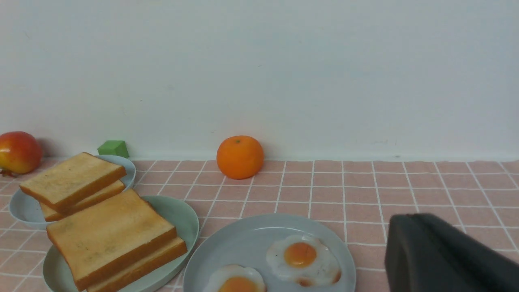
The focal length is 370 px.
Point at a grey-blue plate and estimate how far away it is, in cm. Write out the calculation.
Pixel: (236, 245)
Edges: (194, 252), (350, 252)
Apparent size = 350 − 194 = 156 px
Real size ≈ 18.1 cm
Depth = focal length × real size ÷ apparent size = 370 × 18.1 ÷ 156 = 42.9 cm
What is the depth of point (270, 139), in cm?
63.2
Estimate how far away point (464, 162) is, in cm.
59.0
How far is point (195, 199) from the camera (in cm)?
56.2
